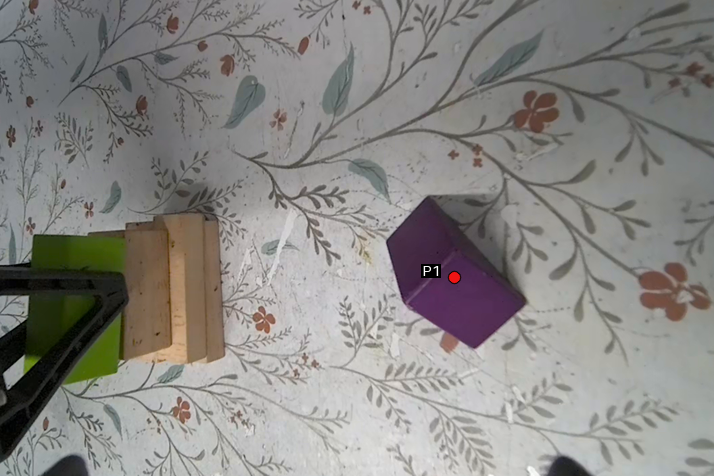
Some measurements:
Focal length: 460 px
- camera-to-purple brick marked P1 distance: 7 inches
